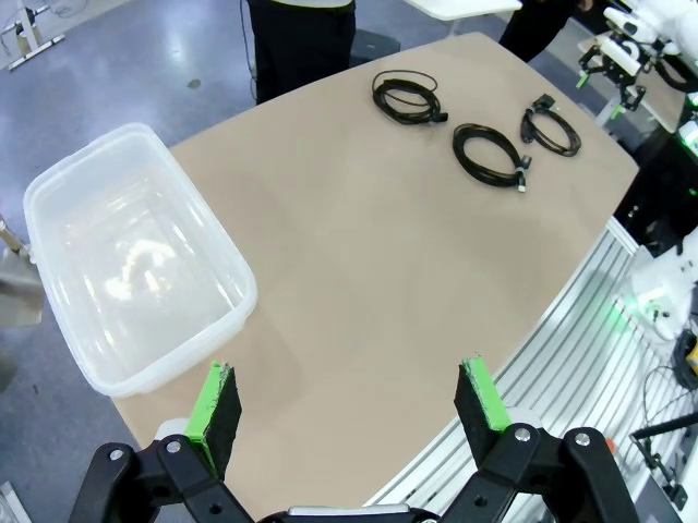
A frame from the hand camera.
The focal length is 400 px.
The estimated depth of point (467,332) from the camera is 53.6 centimetres.
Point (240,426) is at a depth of 42.8 centimetres.
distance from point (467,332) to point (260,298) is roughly 29.0 centimetres
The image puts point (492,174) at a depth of 66.1 centimetres.
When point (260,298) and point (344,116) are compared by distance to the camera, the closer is point (260,298).
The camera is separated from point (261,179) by 59.7 centimetres.
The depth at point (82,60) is 190.5 centimetres.
